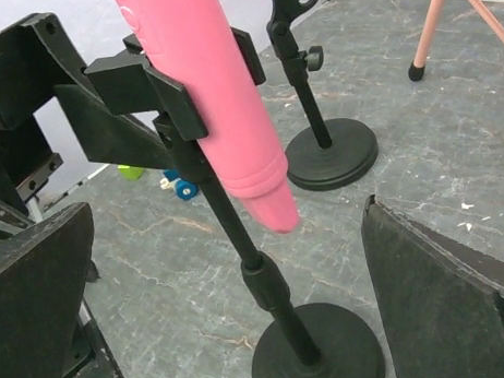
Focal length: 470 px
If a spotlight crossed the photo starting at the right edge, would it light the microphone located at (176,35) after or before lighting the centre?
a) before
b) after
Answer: b
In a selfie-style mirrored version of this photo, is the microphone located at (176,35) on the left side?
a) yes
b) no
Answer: b
